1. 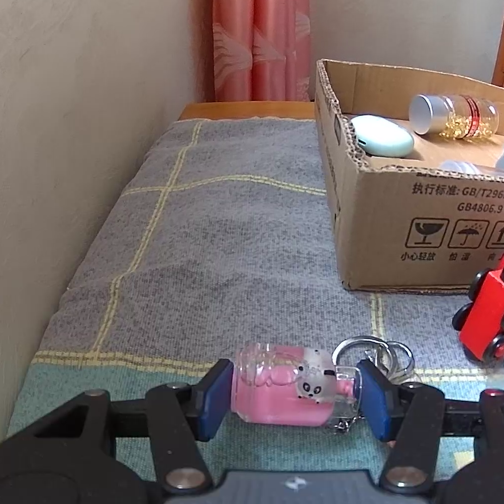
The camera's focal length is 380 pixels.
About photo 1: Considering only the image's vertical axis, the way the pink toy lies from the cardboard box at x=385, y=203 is down.
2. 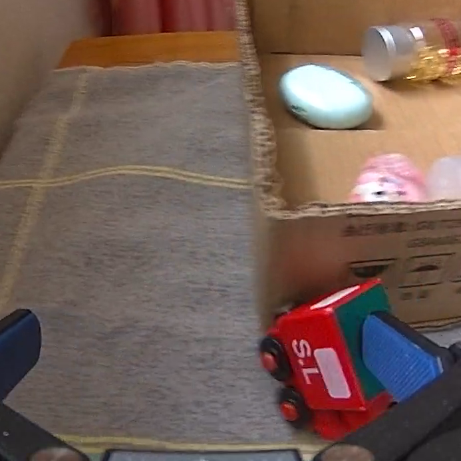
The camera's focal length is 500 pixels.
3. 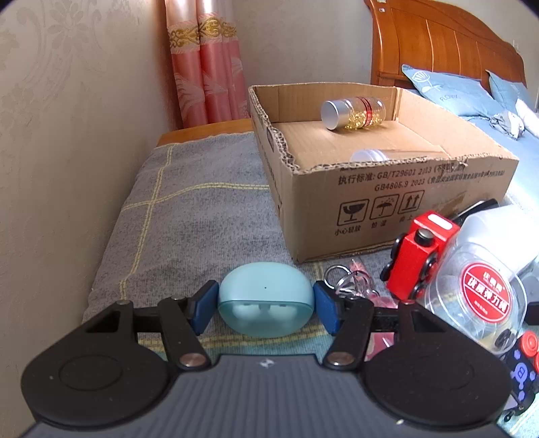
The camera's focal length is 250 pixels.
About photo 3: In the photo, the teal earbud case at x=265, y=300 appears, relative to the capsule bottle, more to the left.
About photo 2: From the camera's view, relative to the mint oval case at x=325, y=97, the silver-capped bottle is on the right.
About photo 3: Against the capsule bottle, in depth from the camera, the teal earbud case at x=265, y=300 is closer.
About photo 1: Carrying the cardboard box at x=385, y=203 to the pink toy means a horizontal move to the left in the frame.
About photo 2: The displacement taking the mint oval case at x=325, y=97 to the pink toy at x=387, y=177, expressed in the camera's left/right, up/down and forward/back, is 0.01m right, 0.05m down and 0.07m back.
